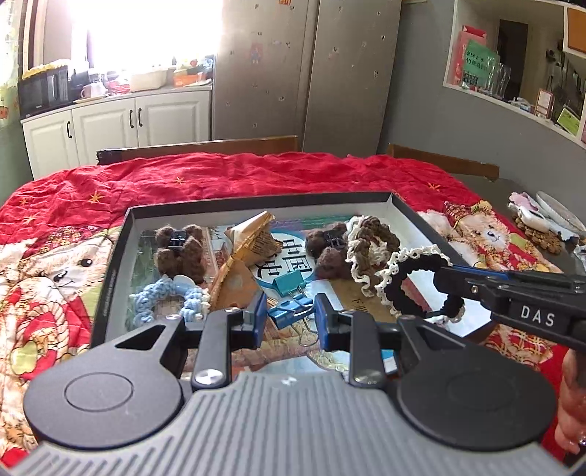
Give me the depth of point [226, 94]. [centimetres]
Point [226, 94] sits about 110.5 cm away.

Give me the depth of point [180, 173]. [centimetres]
Point [180, 173] sits about 39.0 cm away.

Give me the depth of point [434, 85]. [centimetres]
Point [434, 85] sits about 105.0 cm away.

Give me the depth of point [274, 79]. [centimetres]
Point [274, 79] sits about 111.8 cm away.

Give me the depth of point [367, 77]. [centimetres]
Point [367, 77] sits about 121.5 cm away.

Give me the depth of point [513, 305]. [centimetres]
Point [513, 305] sits about 10.0 cm away.

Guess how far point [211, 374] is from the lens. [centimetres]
The depth is 6.1 cm.

